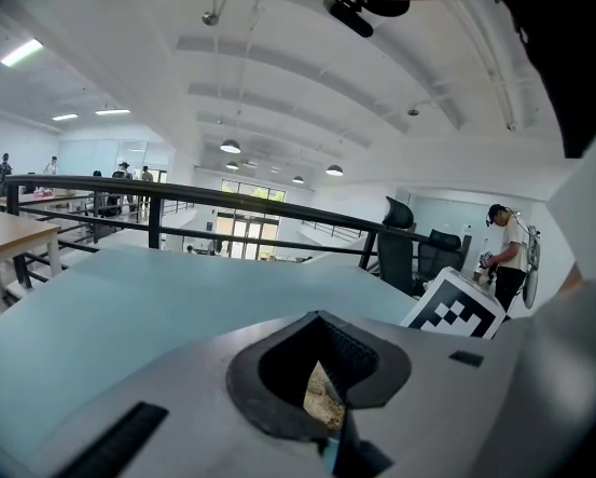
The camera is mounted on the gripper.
### Estimate the real-world distance between point (189, 265) and the black railing located at (207, 194). (in feet)
1.3 feet

### Estimate the real-world distance between point (258, 105) and point (370, 167). (in feet)
13.0 feet

### Estimate the real-world distance between point (347, 164) and point (384, 288). (in feet)
21.0 feet

### Estimate the real-world distance between point (315, 140) and point (225, 187). (in feet)
13.6 feet

### What's the camera's distance to point (225, 187) in feet?
21.0 feet

### How far away from the viewer does point (384, 288) sit in feet?
2.3 feet

